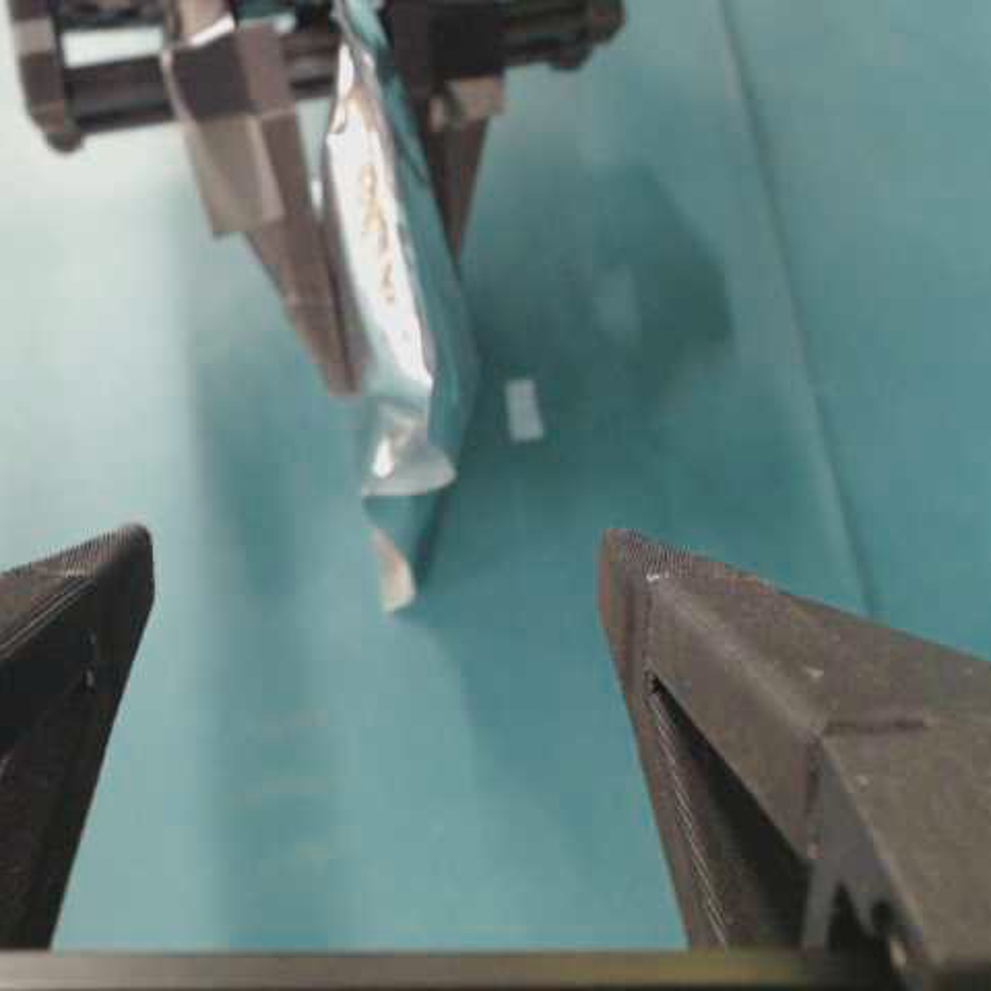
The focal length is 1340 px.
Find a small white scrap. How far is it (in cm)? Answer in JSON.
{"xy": [521, 391], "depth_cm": 40.2}
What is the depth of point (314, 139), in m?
0.425
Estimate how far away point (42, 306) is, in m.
0.411
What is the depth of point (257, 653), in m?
0.379
